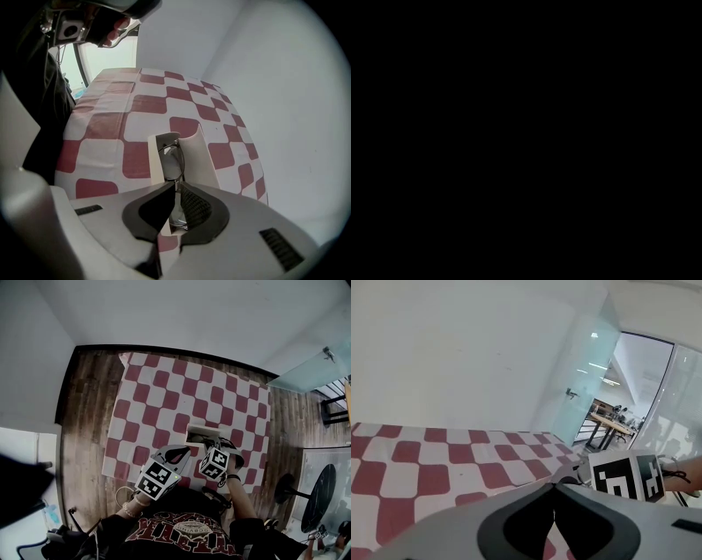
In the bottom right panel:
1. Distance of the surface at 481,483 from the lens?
Approximately 28.4 cm
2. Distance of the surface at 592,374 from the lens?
Approximately 167.6 cm
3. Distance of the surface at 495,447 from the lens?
Approximately 43.7 cm
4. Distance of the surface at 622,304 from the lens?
Approximately 127.5 cm
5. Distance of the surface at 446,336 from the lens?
Approximately 70.0 cm
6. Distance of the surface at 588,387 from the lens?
Approximately 175.9 cm
